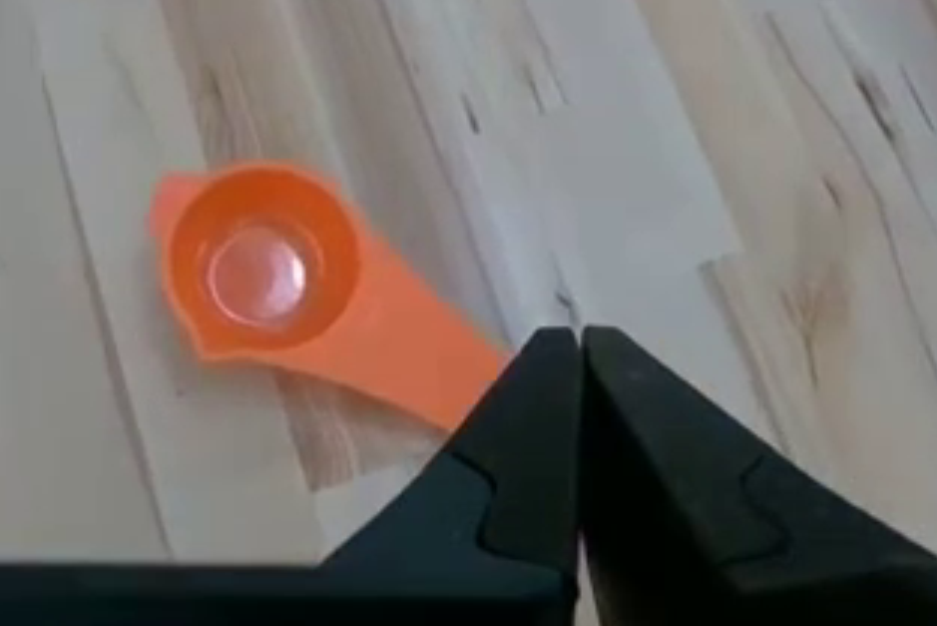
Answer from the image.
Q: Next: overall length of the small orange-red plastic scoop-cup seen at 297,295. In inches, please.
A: 4.0 in
